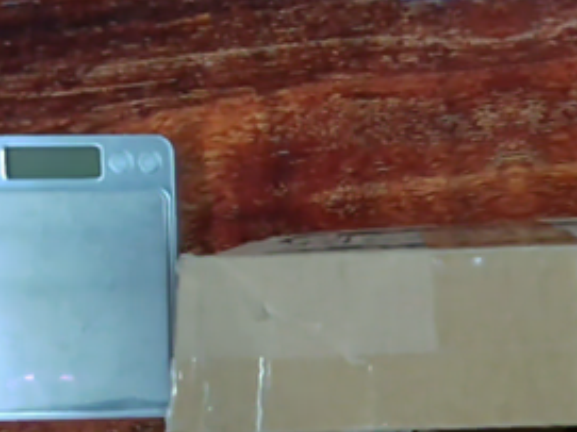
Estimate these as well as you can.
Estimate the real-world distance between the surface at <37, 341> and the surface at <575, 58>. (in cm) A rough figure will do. 27cm or so.
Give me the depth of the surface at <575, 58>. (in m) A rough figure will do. Somewhere near 0.43m.
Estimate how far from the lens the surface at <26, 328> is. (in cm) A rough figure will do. 44cm from the camera.
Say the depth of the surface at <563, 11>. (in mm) Looks like 427mm.
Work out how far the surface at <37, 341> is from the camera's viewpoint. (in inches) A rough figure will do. Approximately 17in.
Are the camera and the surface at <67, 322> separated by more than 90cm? No.
